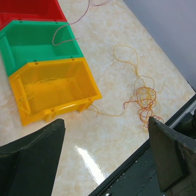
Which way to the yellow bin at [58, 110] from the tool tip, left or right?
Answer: left
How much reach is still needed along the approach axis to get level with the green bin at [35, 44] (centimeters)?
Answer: 33.9
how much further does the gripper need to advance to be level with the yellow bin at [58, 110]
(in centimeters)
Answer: 11.9
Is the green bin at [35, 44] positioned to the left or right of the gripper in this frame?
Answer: left
